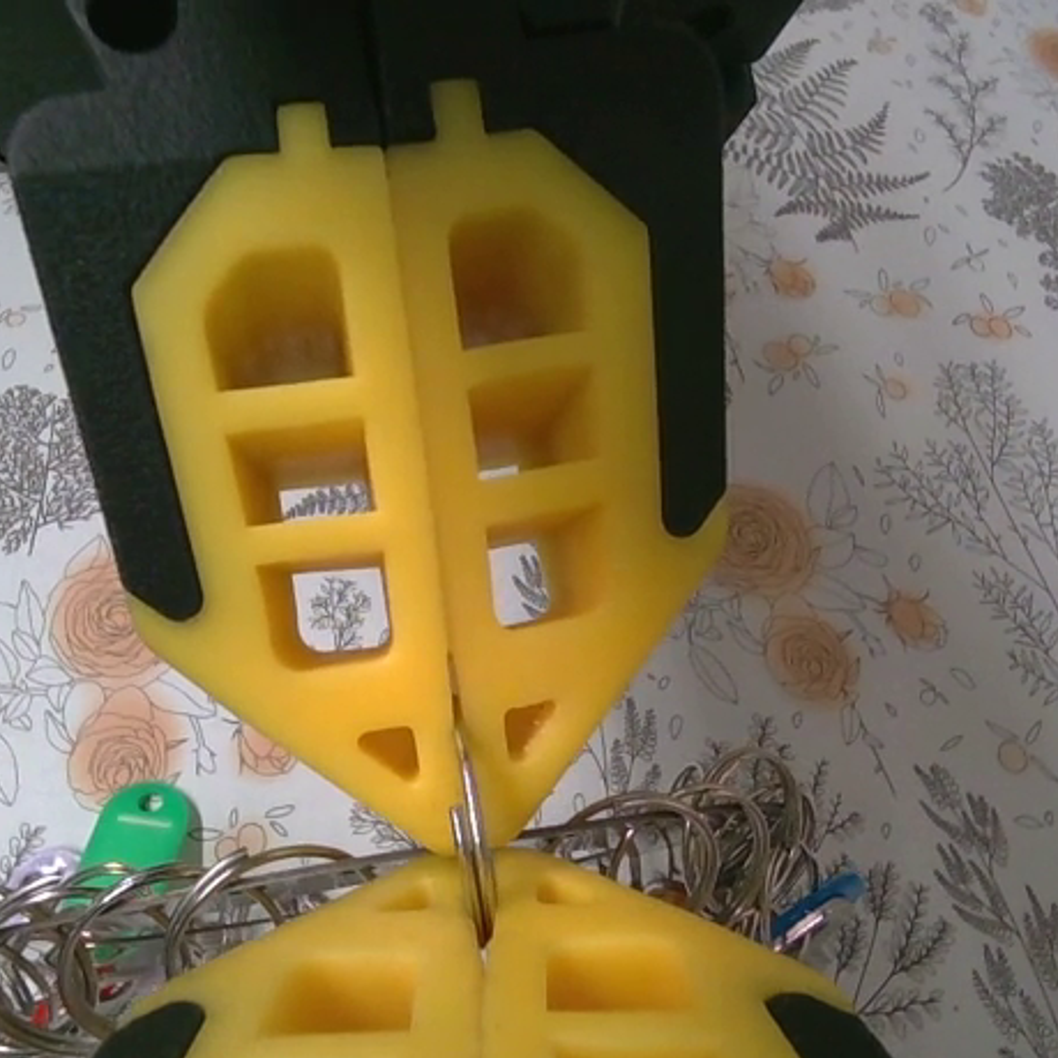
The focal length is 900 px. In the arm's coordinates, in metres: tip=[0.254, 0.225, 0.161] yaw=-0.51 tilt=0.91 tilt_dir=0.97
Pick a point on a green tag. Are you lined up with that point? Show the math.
Green tag: pixel (137, 833)
Going straight down, the gripper lands at: (405, 963)
Offset right in the image ~ -0.068 m
Offset up in the image ~ 0.030 m
Image right, in the arm's axes = (cos(yaw), sin(yaw)) = (cos(-0.51), sin(-0.51)) = (0.873, -0.488)
Image up, in the arm's axes = (-sin(yaw), cos(yaw)) = (0.488, 0.873)
Move = offset right * image right + offset up * image up = -0.068 * (0.873, -0.488) + 0.030 * (0.488, 0.873) = (-0.045, 0.059) m
Goal = tip + move = (0.254, 0.225) + (-0.045, 0.059) = (0.209, 0.284) m
Length of the move = sqrt((-0.045)**2 + 0.059**2) = 0.074 m
Lined up (within 0.02 m)? 0.074 >= 0.02, so no
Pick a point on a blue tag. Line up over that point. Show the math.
Blue tag: pixel (830, 895)
Going straight down, the gripper lands at: (405, 963)
Offset right in the image ~ 0.112 m
Offset up in the image ~ 0.015 m
Image right, in the arm's axes = (cos(yaw), sin(yaw)) = (cos(-0.51), sin(-0.51)) = (0.873, -0.488)
Image up, in the arm's axes = (-sin(yaw), cos(yaw)) = (0.488, 0.873)
Move = offset right * image right + offset up * image up = 0.112 * (0.873, -0.488) + 0.015 * (0.488, 0.873) = (0.105, -0.042) m
Goal = tip + move = (0.254, 0.225) + (0.105, -0.042) = (0.359, 0.183) m
Length of the move = sqrt(0.105**2 + (-0.042)**2) = 0.113 m
Lined up to begin with (within 0.02 m)? 0.113 >= 0.02, so no
